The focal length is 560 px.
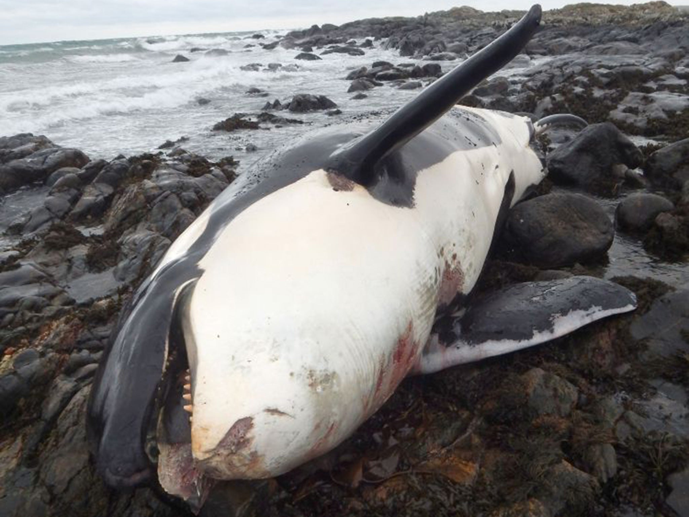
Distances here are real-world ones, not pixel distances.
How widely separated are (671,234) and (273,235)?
3.65 m

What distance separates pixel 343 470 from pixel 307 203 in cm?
138

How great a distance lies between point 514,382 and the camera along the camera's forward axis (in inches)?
124

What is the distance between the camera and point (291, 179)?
10.5 ft

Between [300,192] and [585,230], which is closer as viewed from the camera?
[300,192]

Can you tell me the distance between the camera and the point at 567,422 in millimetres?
2912

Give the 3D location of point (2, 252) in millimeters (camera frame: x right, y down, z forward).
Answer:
(-3845, -70, 6262)

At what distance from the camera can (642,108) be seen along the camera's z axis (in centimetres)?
1000

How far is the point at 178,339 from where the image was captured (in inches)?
90.7

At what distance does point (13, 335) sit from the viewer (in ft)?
14.1

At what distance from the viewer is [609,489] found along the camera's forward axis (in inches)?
103

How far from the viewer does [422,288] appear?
9.85 feet

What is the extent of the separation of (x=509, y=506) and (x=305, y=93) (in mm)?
18562

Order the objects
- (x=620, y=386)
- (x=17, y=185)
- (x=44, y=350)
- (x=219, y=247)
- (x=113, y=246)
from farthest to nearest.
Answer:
1. (x=17, y=185)
2. (x=113, y=246)
3. (x=44, y=350)
4. (x=620, y=386)
5. (x=219, y=247)

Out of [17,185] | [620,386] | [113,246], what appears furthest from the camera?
[17,185]

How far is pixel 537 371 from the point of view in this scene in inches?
125

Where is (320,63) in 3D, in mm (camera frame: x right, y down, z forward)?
(-1412, -11444, 32656)

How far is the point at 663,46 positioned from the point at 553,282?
2343cm

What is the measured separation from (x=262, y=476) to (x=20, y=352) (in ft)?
7.92

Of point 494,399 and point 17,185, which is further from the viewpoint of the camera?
point 17,185

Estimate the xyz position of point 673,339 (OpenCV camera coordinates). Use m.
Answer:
(2.03, 0.50, 3.44)

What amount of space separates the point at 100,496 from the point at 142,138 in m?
11.9

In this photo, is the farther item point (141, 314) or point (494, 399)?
point (494, 399)
